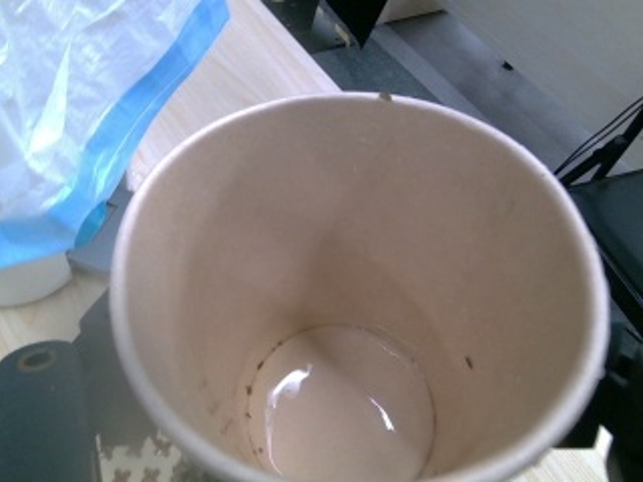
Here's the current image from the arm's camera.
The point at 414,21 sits 1.96 metres from the camera.
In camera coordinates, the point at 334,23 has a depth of 1.76 metres.
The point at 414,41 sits 1.86 metres from the camera.
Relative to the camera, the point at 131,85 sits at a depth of 0.19 metres.
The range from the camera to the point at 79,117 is 0.16 metres.
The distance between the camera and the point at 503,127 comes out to 1.70 metres.
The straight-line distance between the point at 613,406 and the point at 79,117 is 0.18 metres.
